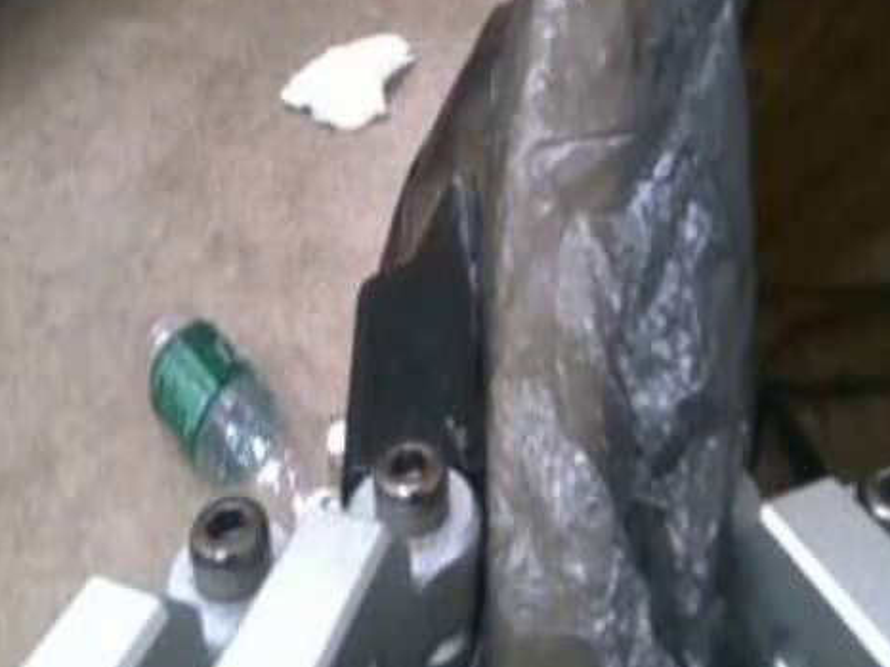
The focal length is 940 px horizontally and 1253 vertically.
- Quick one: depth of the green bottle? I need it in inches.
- 22.4 in.
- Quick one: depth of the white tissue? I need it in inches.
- 34.1 in.
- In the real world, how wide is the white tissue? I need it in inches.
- 4.5 in.
